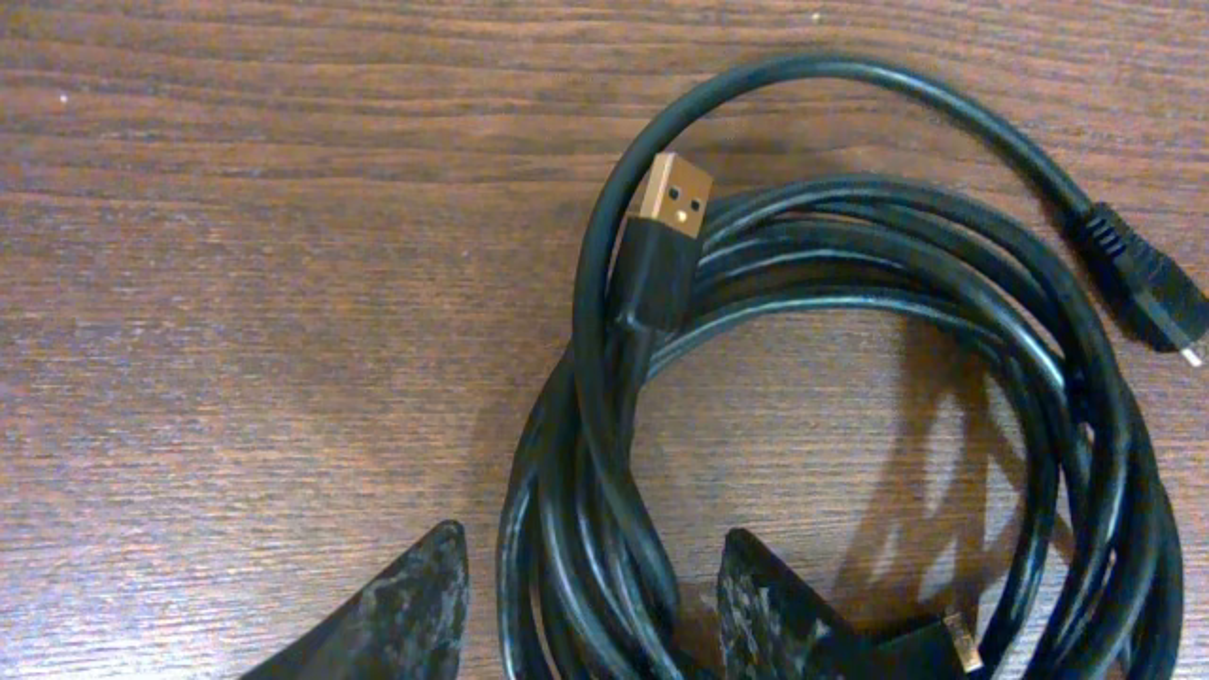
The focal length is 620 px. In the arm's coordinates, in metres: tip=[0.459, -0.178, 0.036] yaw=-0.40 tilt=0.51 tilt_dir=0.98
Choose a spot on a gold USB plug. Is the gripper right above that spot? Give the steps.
Gold USB plug: at (677, 182)
Going straight down, the gripper lands at: (590, 526)
Offset right in the image: about 0.015 m
Offset up in the image: about 0.063 m
Image right, in the arm's axes = (cos(yaw), sin(yaw)) = (cos(-0.40), sin(-0.40)) = (0.921, -0.389)
Image up, in the arm's axes = (-sin(yaw), cos(yaw)) = (0.389, 0.921)
Move = offset right * image right + offset up * image up = 0.015 * (0.921, -0.389) + 0.063 * (0.389, 0.921) = (0.038, 0.052) m
Target = tip + move = (0.459, -0.178) + (0.038, 0.052) = (0.497, -0.126) m
Length of the move = sqrt(0.038^2 + 0.052^2) = 0.064 m
Lined up (within 0.02 m)? 0.064 >= 0.02, so no
